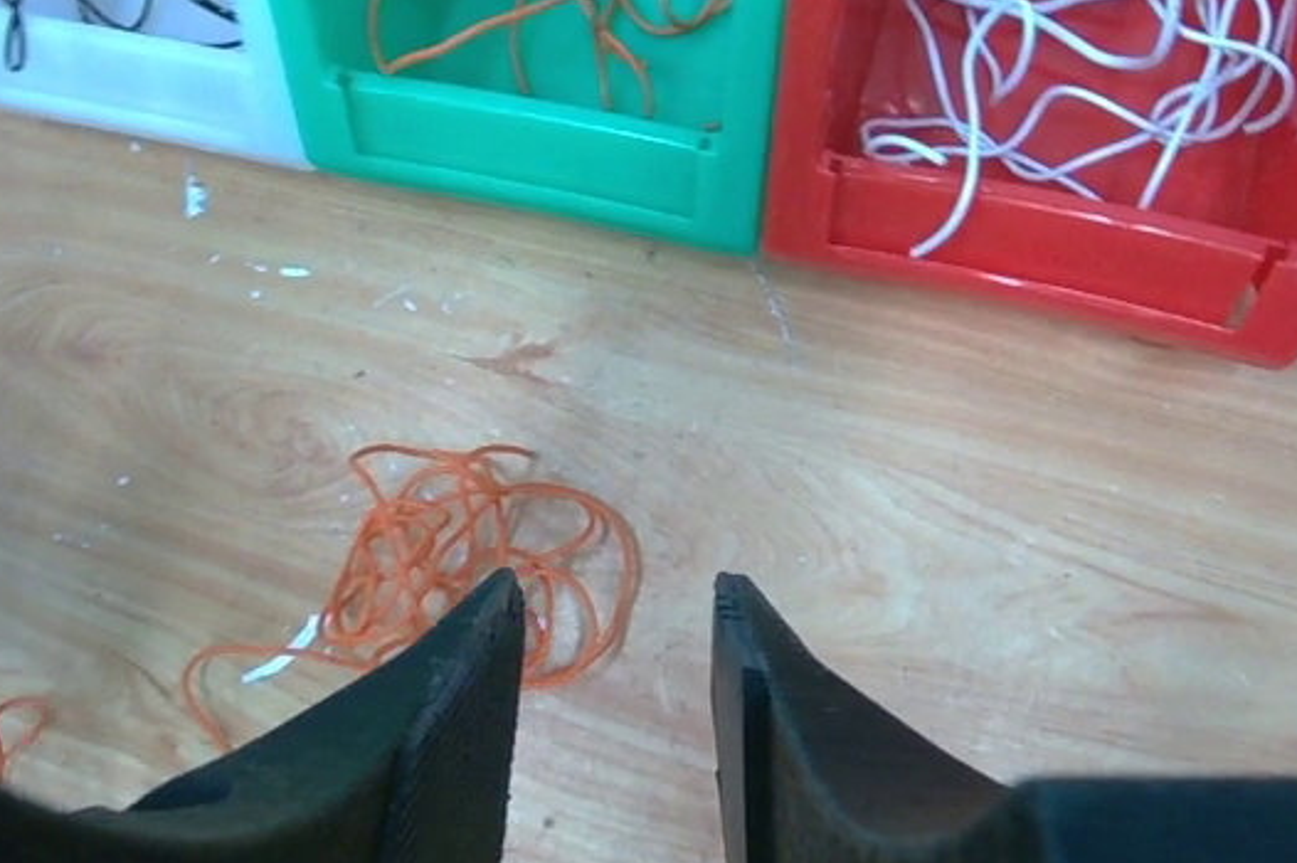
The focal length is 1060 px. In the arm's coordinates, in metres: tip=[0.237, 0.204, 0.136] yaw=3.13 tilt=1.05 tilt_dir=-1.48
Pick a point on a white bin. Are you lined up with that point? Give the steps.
White bin: pixel (146, 85)
Spot straight below the gripper: (732, 622)
Offset right in the image: about -0.147 m
Offset up in the image: about 0.138 m
Image right, in the arm's axes = (cos(yaw), sin(yaw)) = (cos(3.13), sin(3.13)) = (-1.000, 0.012)
Image up, in the arm's axes = (-sin(yaw), cos(yaw)) = (-0.012, -1.000)
Move = offset right * image right + offset up * image up = -0.147 * (-1.000, 0.012) + 0.138 * (-0.012, -1.000) = (0.145, -0.140) m
Goal = tip + move = (0.237, 0.204) + (0.145, -0.140) = (0.382, 0.064) m
Length of the move = sqrt(0.145^2 + (-0.140)^2) = 0.202 m
Lined up (within 0.02 m)? 0.202 >= 0.02, so no
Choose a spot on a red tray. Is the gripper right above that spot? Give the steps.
Red tray: pixel (1214, 272)
Spot straight below the gripper: (732, 622)
Offset right in the image: about 0.108 m
Offset up in the image: about 0.070 m
Image right, in the arm's axes = (cos(yaw), sin(yaw)) = (cos(3.13), sin(3.13)) = (-1.000, 0.012)
Image up, in the arm's axes = (-sin(yaw), cos(yaw)) = (-0.012, -1.000)
Move = offset right * image right + offset up * image up = 0.108 * (-1.000, 0.012) + 0.070 * (-0.012, -1.000) = (-0.109, -0.069) m
Goal = tip + move = (0.237, 0.204) + (-0.109, -0.069) = (0.128, 0.135) m
Length of the move = sqrt((-0.109)^2 + (-0.069)^2) = 0.129 m
Lined up (within 0.02 m)? 0.129 >= 0.02, so no
